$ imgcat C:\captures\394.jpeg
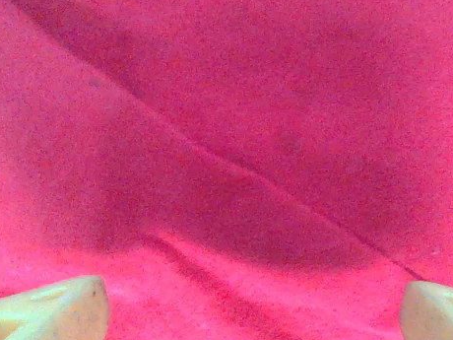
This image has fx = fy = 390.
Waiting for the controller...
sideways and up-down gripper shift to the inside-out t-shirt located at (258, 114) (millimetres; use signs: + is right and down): (+1, -30)
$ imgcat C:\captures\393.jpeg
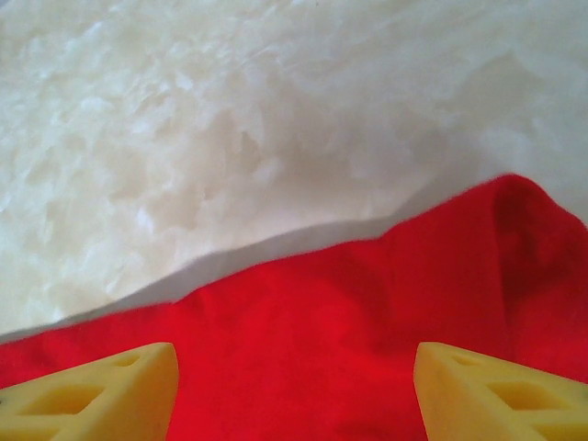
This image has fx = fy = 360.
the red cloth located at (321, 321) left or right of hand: right
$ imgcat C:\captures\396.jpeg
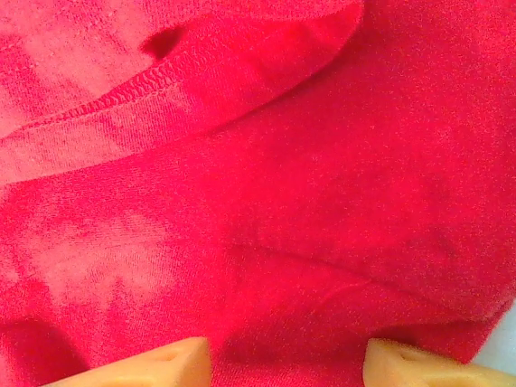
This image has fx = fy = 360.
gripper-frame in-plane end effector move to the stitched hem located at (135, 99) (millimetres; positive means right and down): (-41, -61)
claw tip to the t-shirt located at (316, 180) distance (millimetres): 46
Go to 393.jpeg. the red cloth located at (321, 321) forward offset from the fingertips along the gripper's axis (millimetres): 54
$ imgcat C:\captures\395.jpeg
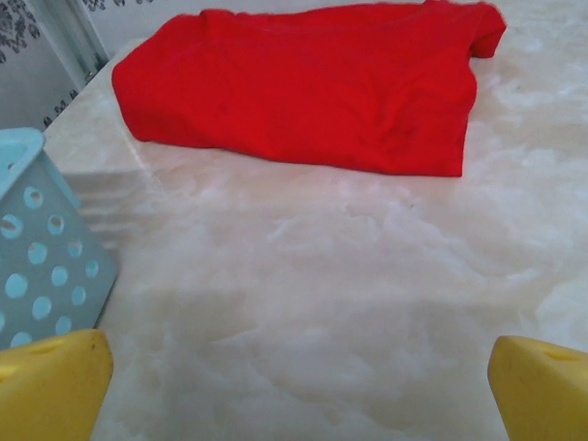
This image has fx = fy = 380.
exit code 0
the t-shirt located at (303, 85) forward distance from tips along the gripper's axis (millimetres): 180
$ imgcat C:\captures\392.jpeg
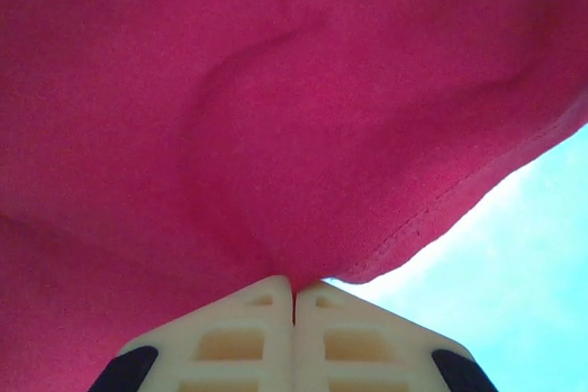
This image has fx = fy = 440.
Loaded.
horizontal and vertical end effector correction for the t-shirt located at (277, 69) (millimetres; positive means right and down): (-6, -30)
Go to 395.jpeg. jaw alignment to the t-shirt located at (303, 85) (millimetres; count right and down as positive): (+2, -39)
